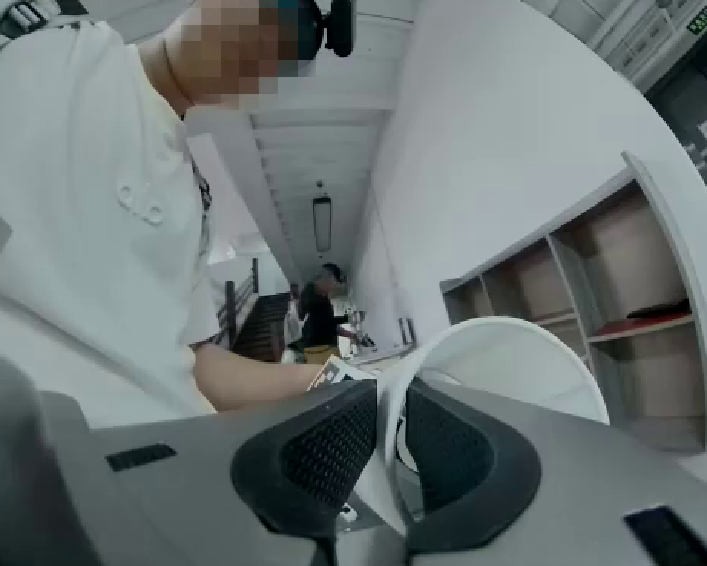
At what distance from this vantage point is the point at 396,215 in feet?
6.267

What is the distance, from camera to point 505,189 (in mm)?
709

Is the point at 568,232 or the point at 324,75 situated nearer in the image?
the point at 568,232

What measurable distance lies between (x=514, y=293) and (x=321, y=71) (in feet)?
6.377

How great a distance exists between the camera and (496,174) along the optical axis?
0.739m

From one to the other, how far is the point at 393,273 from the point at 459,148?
1.399 m

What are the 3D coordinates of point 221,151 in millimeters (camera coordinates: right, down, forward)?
(-1240, -1150, 1842)

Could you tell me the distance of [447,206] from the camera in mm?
1129

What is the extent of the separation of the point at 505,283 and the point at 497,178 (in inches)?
16.40

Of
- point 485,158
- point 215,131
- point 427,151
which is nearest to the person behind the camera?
point 485,158

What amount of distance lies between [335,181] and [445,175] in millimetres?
1798

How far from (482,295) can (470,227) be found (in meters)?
0.325

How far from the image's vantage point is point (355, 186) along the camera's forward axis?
107.38 inches

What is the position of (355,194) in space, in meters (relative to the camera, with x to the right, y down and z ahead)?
(-0.004, -1.142, 2.874)

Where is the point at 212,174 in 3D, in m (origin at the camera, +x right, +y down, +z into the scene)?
(-2.016, -1.451, 2.892)

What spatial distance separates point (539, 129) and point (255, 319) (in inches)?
210.75

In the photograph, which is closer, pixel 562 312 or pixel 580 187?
pixel 580 187

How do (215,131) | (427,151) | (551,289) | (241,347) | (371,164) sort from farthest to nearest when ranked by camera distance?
(241,347) > (371,164) > (215,131) > (427,151) > (551,289)

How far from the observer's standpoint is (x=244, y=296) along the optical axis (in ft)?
17.176

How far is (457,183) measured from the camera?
999 mm

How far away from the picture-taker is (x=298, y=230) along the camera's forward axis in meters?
3.539

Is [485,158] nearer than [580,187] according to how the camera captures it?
No

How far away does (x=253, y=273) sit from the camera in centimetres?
573.7
